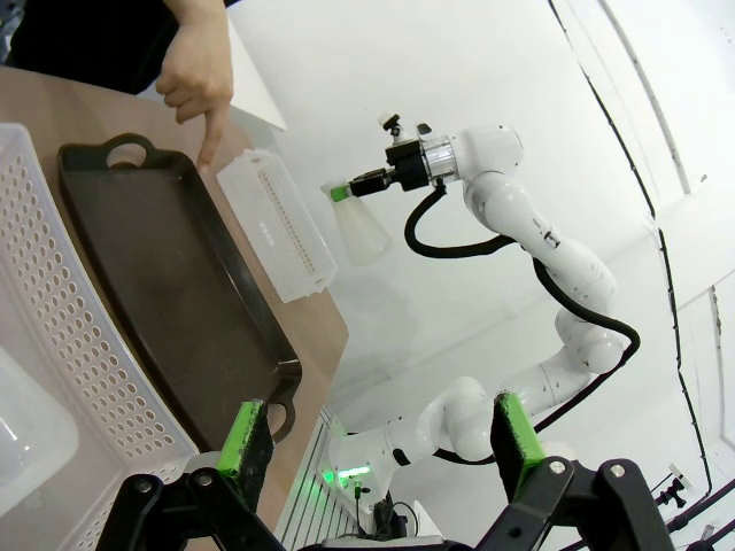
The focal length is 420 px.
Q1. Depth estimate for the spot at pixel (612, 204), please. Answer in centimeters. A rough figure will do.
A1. 142

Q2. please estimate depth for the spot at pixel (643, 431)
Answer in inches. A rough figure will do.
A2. 66

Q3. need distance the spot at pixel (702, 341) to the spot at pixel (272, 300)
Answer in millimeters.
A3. 1981

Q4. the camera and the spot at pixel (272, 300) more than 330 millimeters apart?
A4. Yes

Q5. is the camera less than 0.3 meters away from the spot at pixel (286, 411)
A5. No

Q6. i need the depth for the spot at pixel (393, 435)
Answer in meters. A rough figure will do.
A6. 1.03

